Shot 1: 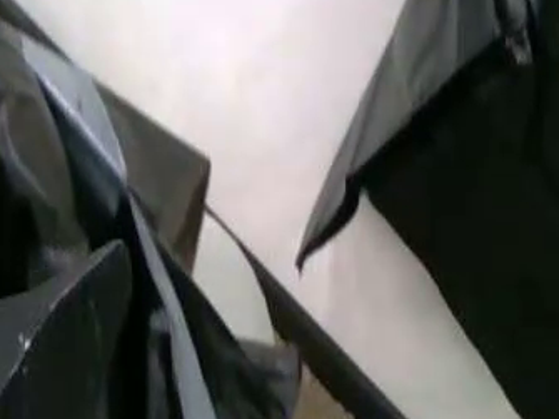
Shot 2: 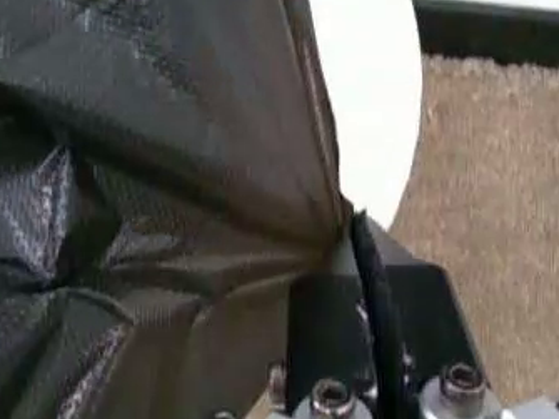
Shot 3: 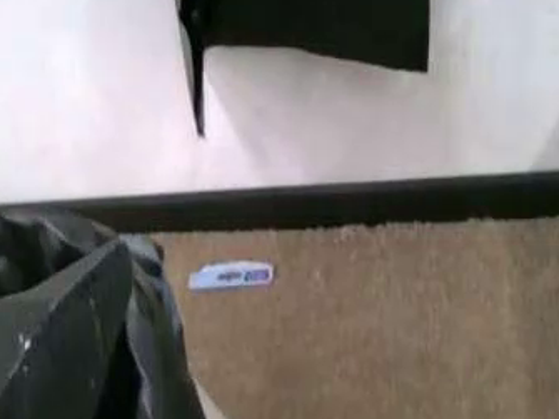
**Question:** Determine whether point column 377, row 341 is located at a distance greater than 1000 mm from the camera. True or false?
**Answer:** False

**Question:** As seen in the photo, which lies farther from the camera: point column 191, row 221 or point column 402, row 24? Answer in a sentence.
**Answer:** Ranking point column 191, row 221 and point column 402, row 24 by depth, the farther comes out as point column 191, row 221.

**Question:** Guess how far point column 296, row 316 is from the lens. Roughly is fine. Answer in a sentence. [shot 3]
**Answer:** The distance between the lens and point column 296, row 316 is 623 mm.

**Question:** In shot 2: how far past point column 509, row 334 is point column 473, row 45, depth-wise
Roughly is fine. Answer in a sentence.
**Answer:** Point column 473, row 45 is farther from the camera than point column 509, row 334 by 95 mm.

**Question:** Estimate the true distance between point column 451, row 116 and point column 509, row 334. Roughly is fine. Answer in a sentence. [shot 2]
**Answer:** The distance separating point column 451, row 116 and point column 509, row 334 is roughly 172 mm.

